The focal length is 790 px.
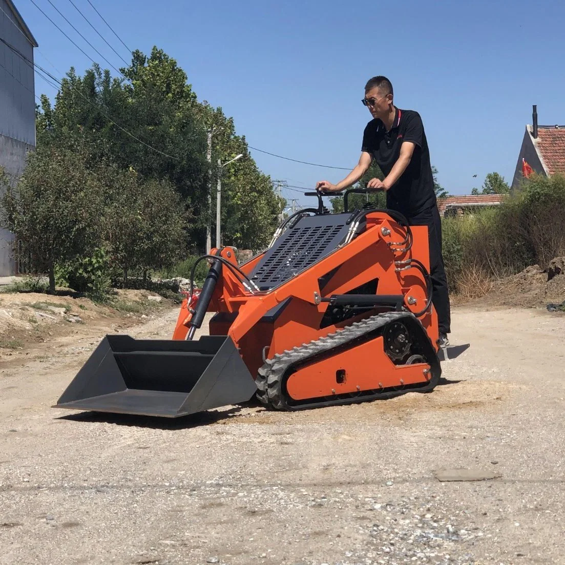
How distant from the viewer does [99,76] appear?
42.9 meters

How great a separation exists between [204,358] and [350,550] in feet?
9.18

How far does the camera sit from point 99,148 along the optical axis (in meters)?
38.9

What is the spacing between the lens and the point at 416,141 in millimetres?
7305

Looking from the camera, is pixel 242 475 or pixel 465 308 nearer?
pixel 242 475

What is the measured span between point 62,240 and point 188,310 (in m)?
13.3

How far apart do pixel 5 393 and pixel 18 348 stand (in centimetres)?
462

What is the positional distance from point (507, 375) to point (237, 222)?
50730mm

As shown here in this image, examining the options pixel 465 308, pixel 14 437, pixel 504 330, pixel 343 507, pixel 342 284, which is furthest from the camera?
pixel 465 308

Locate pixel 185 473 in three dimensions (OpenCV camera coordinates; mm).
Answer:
(-543, 1063, 4434)

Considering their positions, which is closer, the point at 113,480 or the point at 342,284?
the point at 113,480

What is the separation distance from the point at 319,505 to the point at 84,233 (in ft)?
53.8

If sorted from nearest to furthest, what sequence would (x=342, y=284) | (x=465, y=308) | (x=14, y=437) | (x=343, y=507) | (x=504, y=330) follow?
(x=343, y=507)
(x=14, y=437)
(x=342, y=284)
(x=504, y=330)
(x=465, y=308)

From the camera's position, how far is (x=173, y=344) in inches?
239

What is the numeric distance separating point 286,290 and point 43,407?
234 cm

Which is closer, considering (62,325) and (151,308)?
(62,325)

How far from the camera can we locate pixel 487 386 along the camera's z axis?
729 cm

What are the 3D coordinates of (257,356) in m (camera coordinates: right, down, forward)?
(-0.20, 0.60, 6.41)

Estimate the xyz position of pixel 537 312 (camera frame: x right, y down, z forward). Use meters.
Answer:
(5.26, 0.62, 16.39)

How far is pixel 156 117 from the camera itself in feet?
140

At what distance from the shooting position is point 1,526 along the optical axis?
11.8 ft

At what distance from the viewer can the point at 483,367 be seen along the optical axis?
8719mm

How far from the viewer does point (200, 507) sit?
12.6ft
